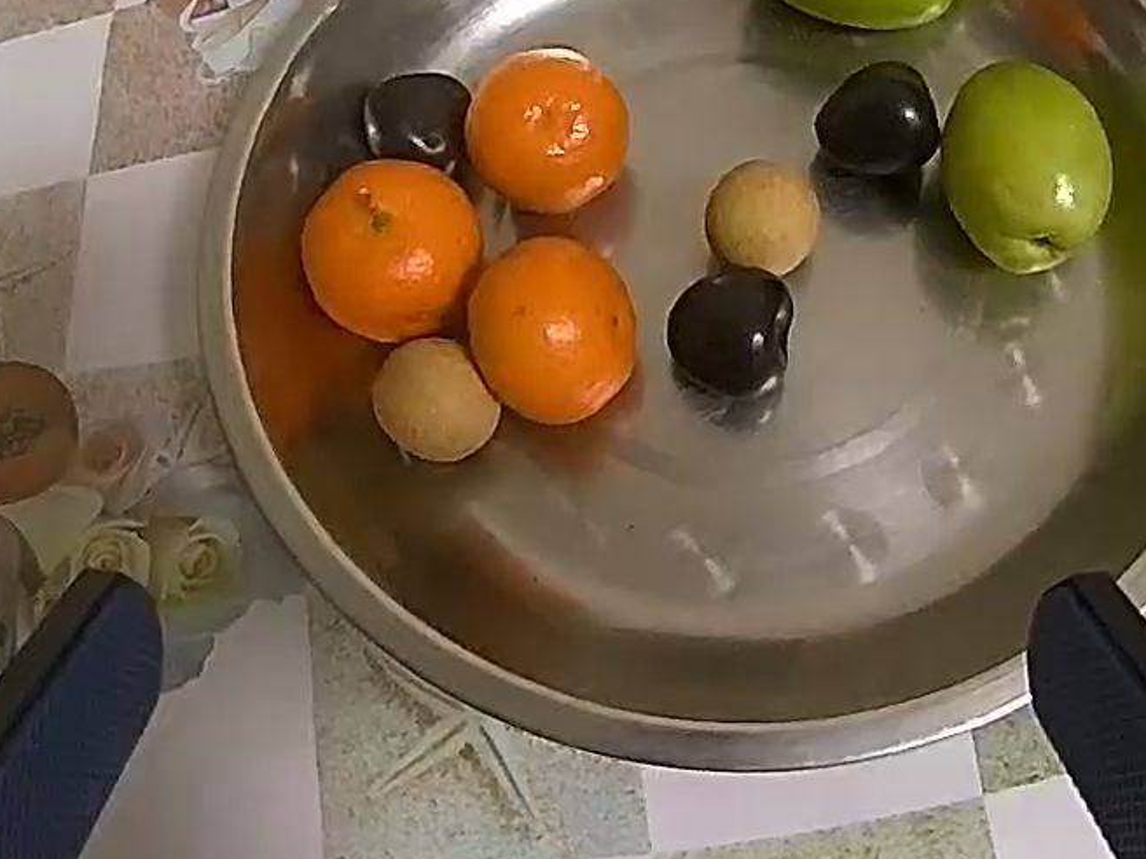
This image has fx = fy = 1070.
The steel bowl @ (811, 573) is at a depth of 213 millimetres.
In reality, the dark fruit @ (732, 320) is 25 millimetres wide.
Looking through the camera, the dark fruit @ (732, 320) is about 218 millimetres away.
